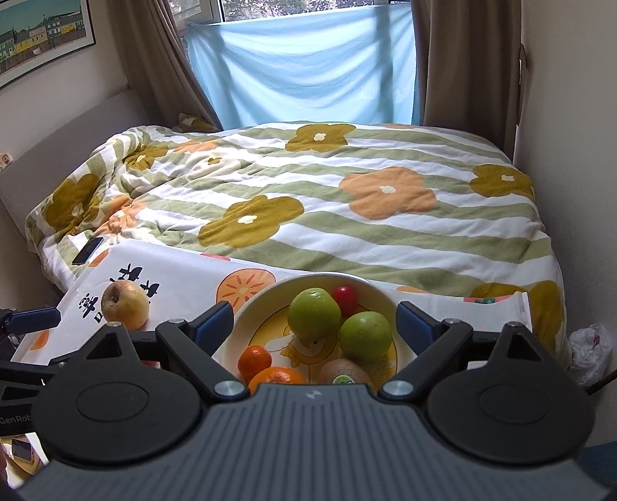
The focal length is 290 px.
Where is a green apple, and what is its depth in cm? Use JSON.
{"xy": [313, 315], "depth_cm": 28.3}
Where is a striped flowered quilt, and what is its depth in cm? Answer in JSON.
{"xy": [429, 209], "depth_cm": 73.5}
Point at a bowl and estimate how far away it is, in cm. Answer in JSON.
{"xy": [260, 322], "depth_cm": 32.1}
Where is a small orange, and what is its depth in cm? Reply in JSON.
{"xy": [255, 359], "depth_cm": 26.2}
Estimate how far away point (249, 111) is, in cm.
158.3
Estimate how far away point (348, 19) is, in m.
1.110
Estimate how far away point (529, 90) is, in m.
0.817
